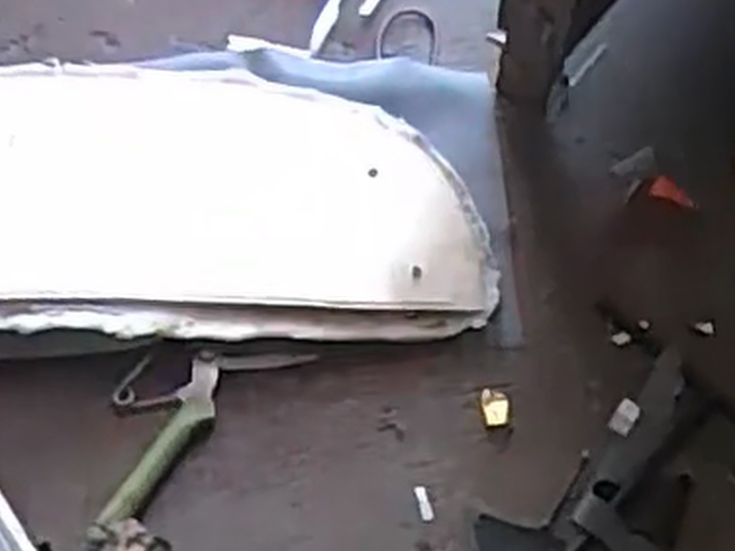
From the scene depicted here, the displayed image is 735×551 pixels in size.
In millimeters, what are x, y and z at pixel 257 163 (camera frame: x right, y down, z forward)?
(-68, -69, 678)

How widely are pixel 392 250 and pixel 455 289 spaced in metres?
0.04

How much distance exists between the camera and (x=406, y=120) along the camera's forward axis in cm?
72.7

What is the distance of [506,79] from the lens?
720 millimetres

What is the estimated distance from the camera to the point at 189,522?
0.61m

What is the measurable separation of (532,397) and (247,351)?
0.17 metres

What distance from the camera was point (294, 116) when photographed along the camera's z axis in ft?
2.26

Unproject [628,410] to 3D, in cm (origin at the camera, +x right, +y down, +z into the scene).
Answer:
(15.3, 7.9, 64.7)

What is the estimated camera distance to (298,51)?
2.434 ft

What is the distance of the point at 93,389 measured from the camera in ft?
2.06

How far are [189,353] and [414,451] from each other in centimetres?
14.0

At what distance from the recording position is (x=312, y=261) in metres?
0.65

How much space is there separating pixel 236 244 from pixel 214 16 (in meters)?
0.19

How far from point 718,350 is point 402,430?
20.1 centimetres

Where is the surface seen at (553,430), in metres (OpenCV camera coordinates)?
(0.108, 0.089, 0.639)

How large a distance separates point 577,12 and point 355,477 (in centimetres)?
31.2

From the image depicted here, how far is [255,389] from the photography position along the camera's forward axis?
2.120ft

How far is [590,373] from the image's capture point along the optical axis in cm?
65.7
